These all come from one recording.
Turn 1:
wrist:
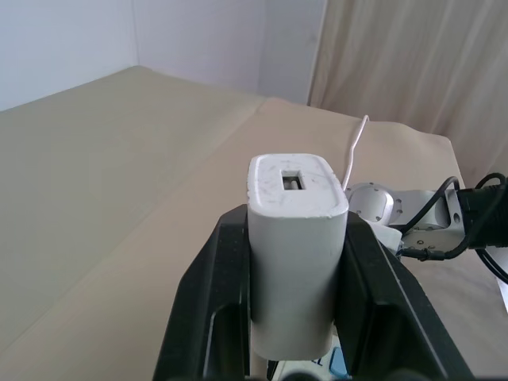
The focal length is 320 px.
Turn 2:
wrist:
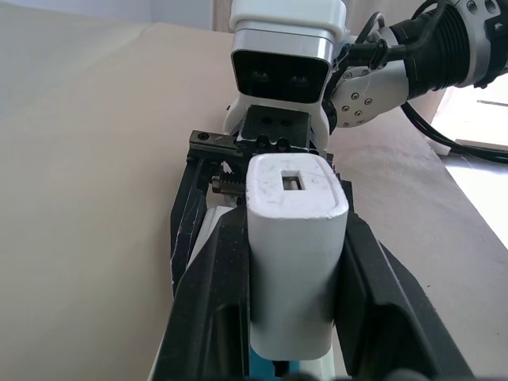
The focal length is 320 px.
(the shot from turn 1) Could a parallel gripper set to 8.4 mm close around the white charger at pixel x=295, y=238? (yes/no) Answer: no
